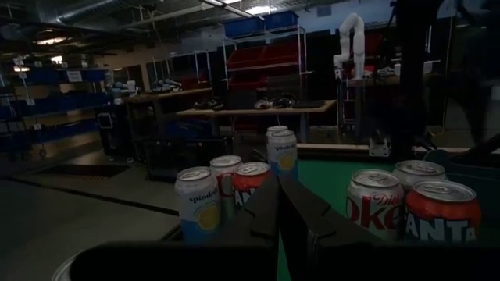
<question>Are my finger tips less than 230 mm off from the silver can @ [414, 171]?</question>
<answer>no</answer>
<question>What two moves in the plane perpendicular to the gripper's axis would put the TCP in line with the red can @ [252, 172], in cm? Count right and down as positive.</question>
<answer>(-1.0, 11.3)</answer>
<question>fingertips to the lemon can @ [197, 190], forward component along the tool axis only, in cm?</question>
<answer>21.8</answer>
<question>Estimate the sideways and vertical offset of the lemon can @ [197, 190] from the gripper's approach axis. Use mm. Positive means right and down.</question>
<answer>(-88, 130)</answer>
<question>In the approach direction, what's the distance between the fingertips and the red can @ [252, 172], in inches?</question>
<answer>9.4</answer>
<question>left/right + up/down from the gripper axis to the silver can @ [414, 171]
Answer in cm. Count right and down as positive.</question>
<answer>(19.4, 8.6)</answer>
